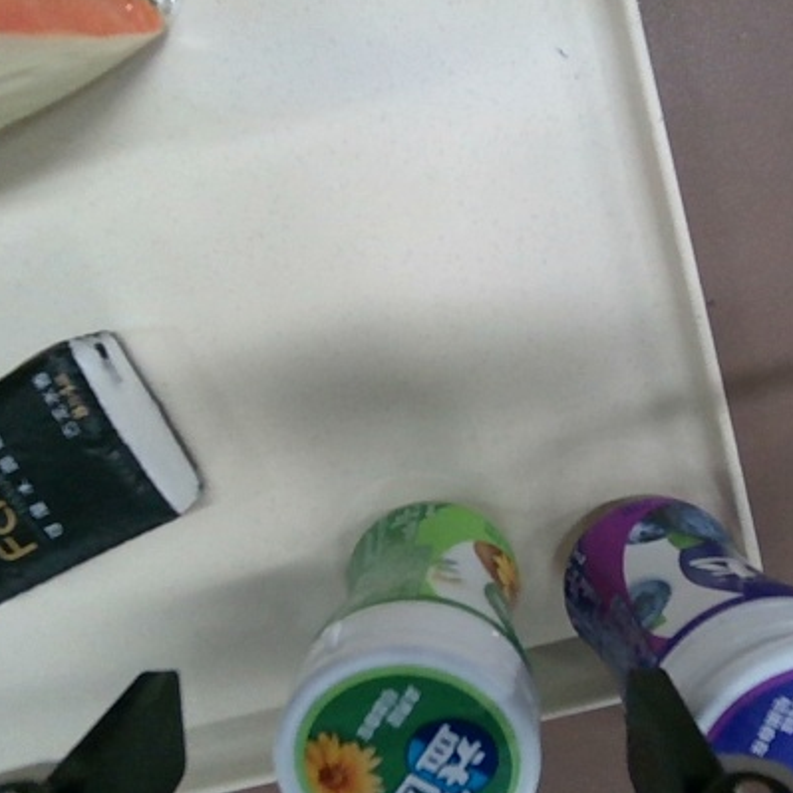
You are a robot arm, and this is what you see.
<question>How far off are the gripper fingertips from the green gum at column 414, row 734?</question>
<answer>11 mm</answer>
<question>If the hand keeps moving straight where it points, how far until the fingertips are level with the cream tray at column 414, row 235?
[A] 36 mm [B] 68 mm</question>
<answer>B</answer>
<question>With depth held fixed, what translation aligns the gripper with the purple-lidded bottle at column 750, row 674?
[A] 60 mm to the left; 11 mm up [B] 60 mm to the right; 11 mm up</question>
<answer>B</answer>
